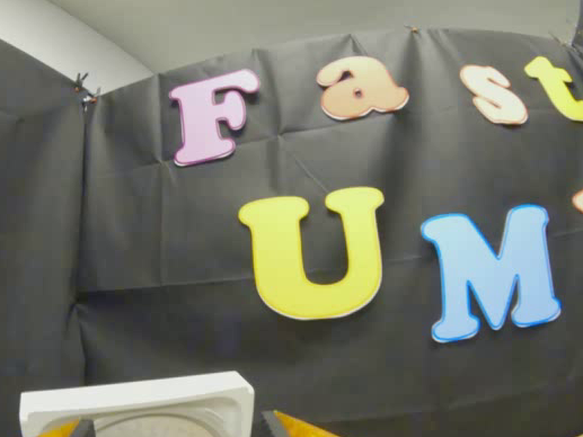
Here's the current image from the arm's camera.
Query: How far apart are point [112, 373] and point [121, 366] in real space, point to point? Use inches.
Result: roughly 1.6 in
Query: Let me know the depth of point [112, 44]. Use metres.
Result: 2.674 m or so.
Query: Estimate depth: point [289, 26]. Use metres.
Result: Maybe 2.469 m.
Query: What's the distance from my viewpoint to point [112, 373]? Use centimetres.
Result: 84.2 cm, roughly.
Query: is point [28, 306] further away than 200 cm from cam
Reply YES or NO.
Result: NO
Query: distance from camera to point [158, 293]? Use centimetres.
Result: Somewhere near 90.6 cm.
